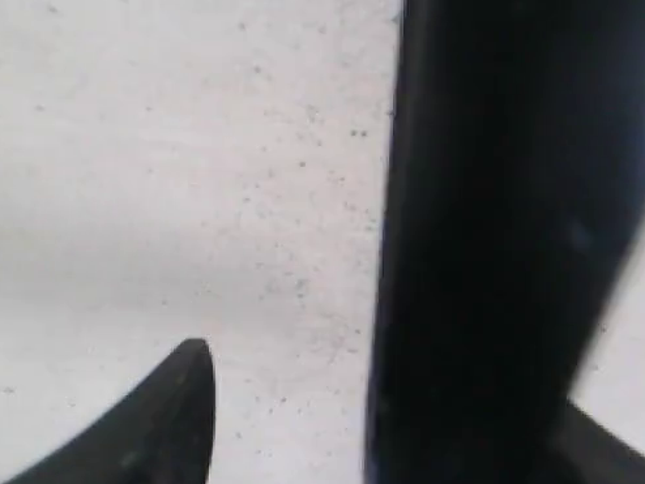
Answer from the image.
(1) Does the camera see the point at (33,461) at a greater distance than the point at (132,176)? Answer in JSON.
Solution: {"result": true}
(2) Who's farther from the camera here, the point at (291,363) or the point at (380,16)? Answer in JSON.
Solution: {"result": "point at (291,363)"}
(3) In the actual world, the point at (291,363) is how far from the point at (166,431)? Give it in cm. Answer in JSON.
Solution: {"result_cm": 6.9}
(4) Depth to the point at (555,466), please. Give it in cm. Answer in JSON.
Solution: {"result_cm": 7.8}
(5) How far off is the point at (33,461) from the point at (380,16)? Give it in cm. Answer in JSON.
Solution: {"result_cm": 15.4}
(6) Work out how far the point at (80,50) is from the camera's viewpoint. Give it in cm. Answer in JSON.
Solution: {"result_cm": 12.0}
